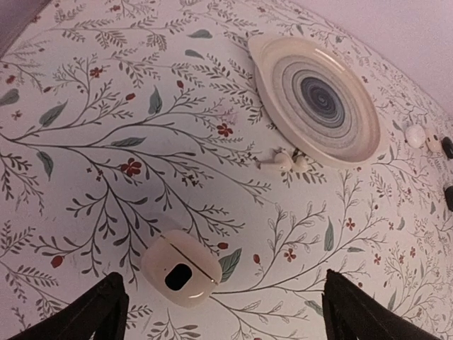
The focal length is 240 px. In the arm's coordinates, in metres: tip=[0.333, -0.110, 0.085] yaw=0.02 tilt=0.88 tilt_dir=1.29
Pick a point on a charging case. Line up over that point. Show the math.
Charging case: pixel (178, 265)
Going straight down, the gripper lands at: (194, 278)
Gap right in the picture ≈ -0.011 m
Gap up in the picture ≈ 0.008 m
Picture right, in the arm's axes = (cos(yaw), sin(yaw)) = (cos(0.02), sin(0.02)) = (1.000, 0.020)
Picture up, in the arm's axes = (-sin(yaw), cos(yaw)) = (-0.020, 1.000)
Move = gap right × picture right + gap up × picture up = -0.011 × (1.000, 0.020) + 0.008 × (-0.020, 1.000) = (-0.011, 0.008) m
Target = tip + move = (0.333, -0.110) + (-0.011, 0.008) = (0.322, -0.102) m
Distance to move = √((-0.011)² + 0.008²) = 0.014 m
Already lined up (within 0.02 m)? 0.014 < 0.02, so yes
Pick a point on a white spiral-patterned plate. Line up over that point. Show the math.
White spiral-patterned plate: pixel (316, 102)
Going straight down, the gripper lands at: (194, 278)
Gap right in the picture ≈ 0.142 m
Gap up in the picture ≈ 0.182 m
Picture right, in the arm's axes = (cos(yaw), sin(yaw)) = (cos(0.02), sin(0.02)) = (1.000, 0.020)
Picture up, in the arm's axes = (-sin(yaw), cos(yaw)) = (-0.020, 1.000)
Move = gap right × picture right + gap up × picture up = 0.142 × (1.000, 0.020) + 0.182 × (-0.020, 1.000) = (0.138, 0.185) m
Target = tip + move = (0.333, -0.110) + (0.138, 0.185) = (0.471, 0.075) m
Distance to move = √(0.138² + 0.185²) = 0.231 m
Already lined up (within 0.02 m)? 0.231 ≥ 0.02, so no
